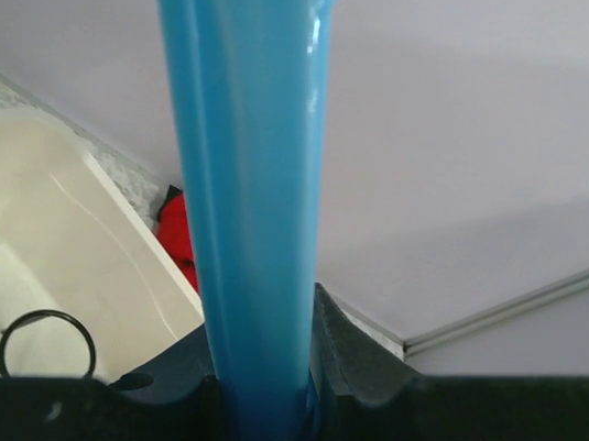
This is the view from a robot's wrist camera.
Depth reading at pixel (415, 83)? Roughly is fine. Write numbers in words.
sixty-seven centimetres
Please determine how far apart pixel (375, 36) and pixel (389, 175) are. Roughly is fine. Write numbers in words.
twenty-four centimetres
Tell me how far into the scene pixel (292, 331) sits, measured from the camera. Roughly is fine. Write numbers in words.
eight centimetres
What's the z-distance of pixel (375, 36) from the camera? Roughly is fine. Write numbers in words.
sixty-two centimetres
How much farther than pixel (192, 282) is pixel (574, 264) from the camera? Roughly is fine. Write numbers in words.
twenty-five centimetres
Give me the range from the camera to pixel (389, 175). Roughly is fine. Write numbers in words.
seventy-eight centimetres
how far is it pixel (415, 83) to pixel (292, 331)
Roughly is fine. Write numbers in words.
sixty-four centimetres
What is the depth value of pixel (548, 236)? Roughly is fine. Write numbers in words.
eighty-eight centimetres
